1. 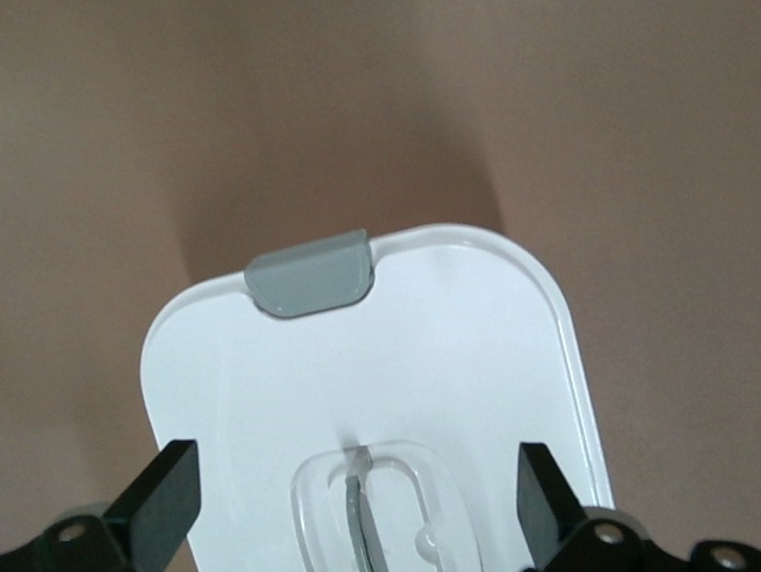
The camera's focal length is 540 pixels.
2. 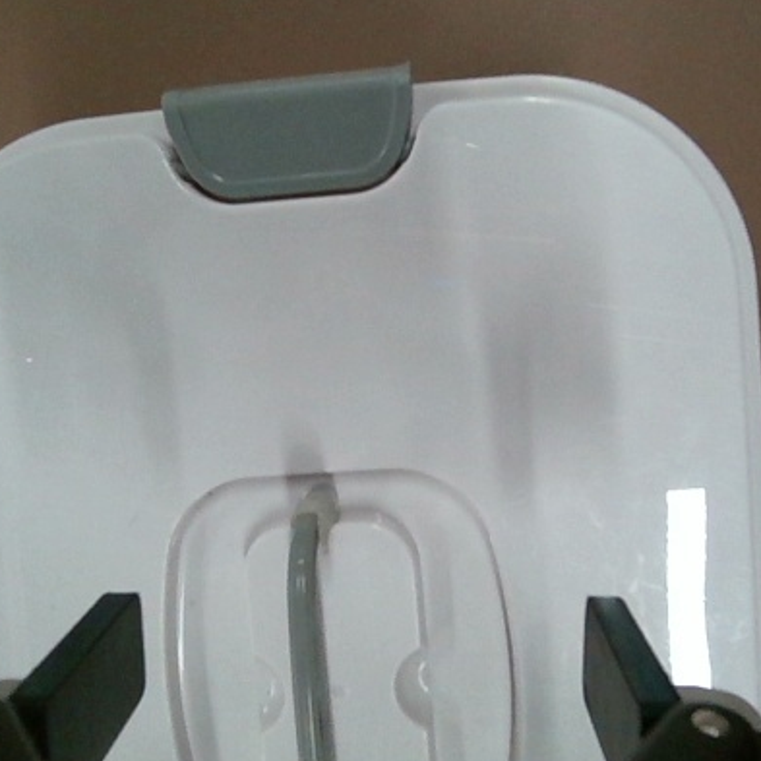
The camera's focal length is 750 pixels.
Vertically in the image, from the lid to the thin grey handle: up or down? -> down
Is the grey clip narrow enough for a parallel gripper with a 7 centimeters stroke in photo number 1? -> Yes.
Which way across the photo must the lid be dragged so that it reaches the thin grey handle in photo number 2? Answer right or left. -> left
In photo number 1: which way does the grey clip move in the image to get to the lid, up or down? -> down
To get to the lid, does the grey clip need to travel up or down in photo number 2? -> down
